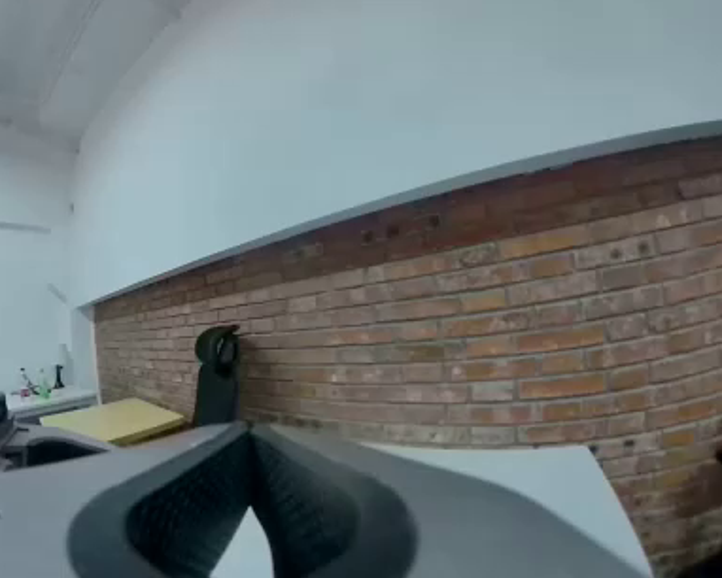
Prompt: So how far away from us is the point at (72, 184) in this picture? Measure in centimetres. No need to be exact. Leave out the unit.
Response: 152

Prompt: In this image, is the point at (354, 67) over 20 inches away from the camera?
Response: yes

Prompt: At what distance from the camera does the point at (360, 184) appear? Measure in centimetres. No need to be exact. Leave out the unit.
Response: 72

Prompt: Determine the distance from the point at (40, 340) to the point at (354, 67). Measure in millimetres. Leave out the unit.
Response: 2473

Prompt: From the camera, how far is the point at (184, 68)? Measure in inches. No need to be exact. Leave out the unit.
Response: 39

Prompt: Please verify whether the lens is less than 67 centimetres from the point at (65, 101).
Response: no

